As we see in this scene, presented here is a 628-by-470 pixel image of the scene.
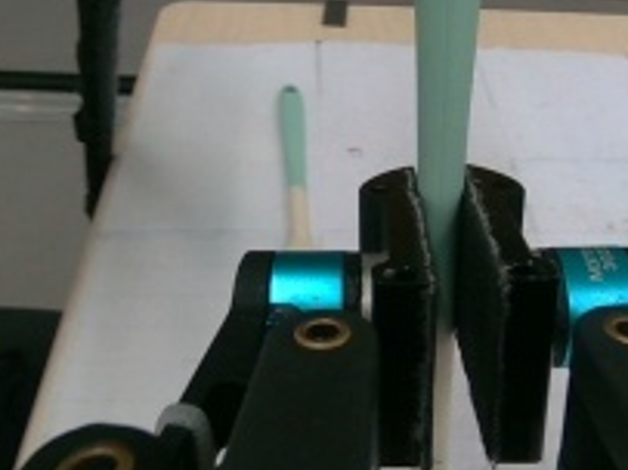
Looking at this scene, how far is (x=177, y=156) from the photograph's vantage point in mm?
422

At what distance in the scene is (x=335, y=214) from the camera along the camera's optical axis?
389mm

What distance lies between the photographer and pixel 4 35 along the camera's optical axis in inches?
64.82

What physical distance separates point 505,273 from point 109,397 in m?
0.267

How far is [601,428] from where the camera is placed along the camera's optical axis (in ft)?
0.211

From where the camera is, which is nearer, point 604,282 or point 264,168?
point 604,282

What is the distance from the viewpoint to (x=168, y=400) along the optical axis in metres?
0.309

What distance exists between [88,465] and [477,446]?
0.854 feet

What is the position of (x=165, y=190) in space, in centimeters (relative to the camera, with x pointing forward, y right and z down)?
(40.0, -8.6, -2.7)

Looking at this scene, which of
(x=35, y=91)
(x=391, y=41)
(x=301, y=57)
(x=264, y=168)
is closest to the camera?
(x=264, y=168)

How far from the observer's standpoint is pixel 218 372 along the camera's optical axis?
3.02 inches

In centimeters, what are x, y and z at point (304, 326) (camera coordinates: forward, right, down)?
(7.0, -0.1, 0.9)

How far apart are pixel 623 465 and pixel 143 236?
0.339m

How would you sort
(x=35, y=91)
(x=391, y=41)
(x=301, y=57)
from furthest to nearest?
(x=35, y=91)
(x=391, y=41)
(x=301, y=57)

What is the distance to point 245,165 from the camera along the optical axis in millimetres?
417

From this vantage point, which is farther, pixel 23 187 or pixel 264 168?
pixel 23 187

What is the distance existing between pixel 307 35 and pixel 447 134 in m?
0.492

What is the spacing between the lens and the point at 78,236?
4.007 feet

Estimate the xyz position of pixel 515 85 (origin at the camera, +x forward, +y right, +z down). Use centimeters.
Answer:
(48.2, 14.9, -11.1)

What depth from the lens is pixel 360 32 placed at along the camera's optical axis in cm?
55.5

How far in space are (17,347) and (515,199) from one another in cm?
47.5

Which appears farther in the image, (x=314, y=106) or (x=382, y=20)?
(x=382, y=20)

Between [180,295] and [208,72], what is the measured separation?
200 mm
